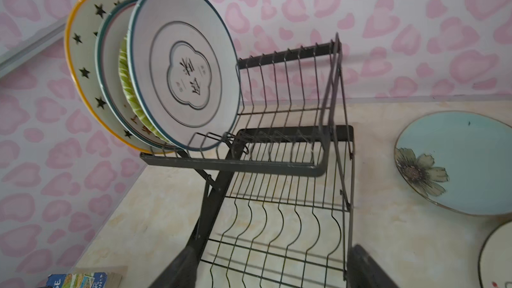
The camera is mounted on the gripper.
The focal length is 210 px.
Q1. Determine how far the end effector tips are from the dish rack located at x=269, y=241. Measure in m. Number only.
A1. 0.355

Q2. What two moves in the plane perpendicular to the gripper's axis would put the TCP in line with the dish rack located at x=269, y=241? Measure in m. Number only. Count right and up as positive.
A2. 0.005, -0.272

